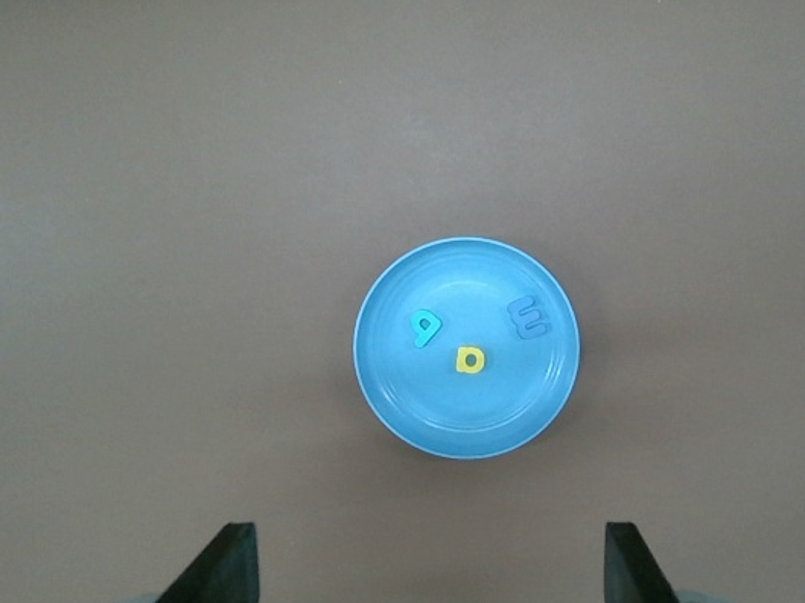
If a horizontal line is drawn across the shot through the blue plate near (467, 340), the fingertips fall below it.
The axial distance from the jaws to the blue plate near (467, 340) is 14.6 inches.
